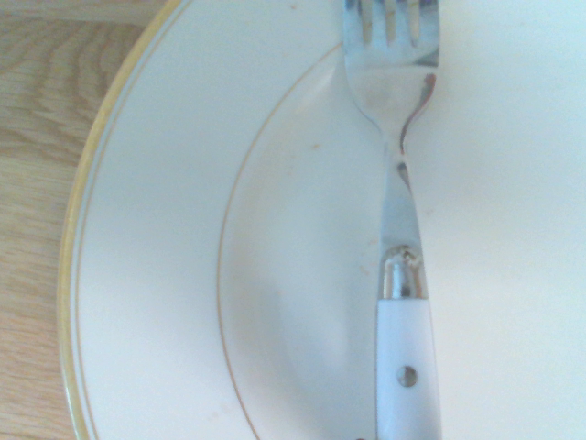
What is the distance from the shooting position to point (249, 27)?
0.535 feet

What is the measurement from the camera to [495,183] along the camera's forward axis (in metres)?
0.166

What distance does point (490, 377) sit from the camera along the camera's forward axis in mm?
159

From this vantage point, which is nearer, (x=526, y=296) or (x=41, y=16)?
(x=526, y=296)

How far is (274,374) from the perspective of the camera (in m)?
0.163

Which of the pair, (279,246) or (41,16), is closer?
(279,246)

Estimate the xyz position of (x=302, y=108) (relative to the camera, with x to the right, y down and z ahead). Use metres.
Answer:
(0.003, -0.032, 0.170)

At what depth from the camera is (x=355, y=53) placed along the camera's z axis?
163mm

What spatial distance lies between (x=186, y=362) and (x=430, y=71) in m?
0.108

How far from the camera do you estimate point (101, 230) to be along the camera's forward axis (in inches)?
6.27

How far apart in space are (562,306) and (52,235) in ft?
0.526

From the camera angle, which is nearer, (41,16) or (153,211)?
(153,211)

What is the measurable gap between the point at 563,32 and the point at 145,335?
14.7cm

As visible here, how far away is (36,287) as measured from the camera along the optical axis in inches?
7.28

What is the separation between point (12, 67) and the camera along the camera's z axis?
195 mm

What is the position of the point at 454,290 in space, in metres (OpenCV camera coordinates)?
(0.047, 0.022, 0.163)

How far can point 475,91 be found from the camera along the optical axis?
0.167 meters

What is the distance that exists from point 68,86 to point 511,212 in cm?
15.0

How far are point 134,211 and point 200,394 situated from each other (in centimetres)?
5.5

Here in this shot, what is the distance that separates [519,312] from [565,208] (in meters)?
0.033

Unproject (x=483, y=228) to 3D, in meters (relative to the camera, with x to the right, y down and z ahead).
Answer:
(0.056, 0.004, 0.165)
